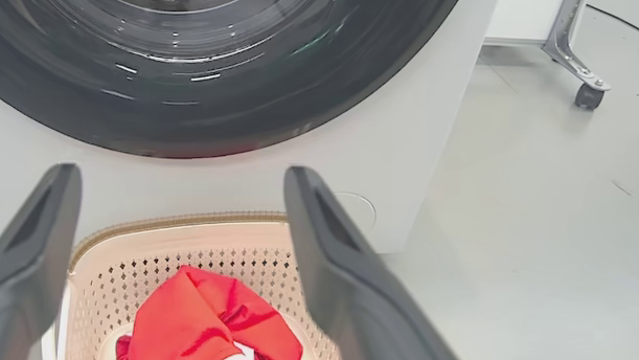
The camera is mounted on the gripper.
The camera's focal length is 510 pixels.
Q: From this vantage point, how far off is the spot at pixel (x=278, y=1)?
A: 18 in.
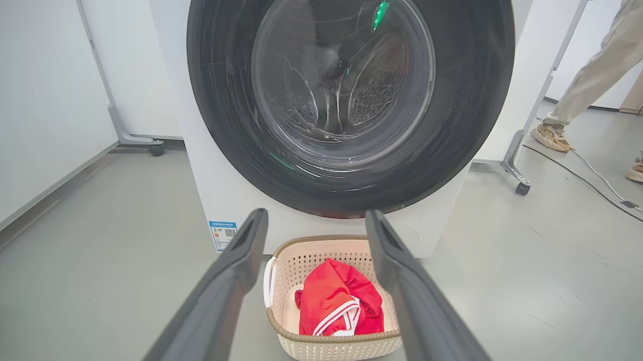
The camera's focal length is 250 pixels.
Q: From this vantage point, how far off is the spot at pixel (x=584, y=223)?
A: 33 in.
